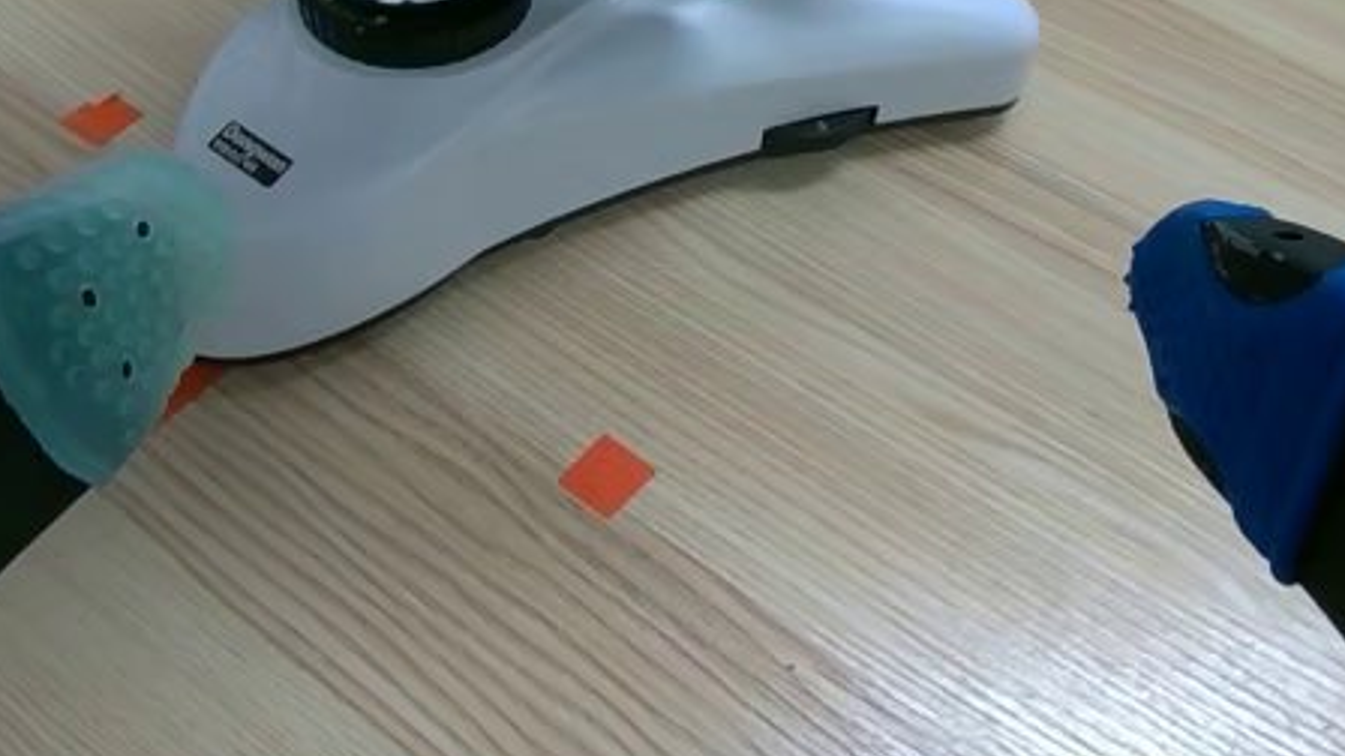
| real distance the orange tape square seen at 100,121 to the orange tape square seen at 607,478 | 21.5 cm |
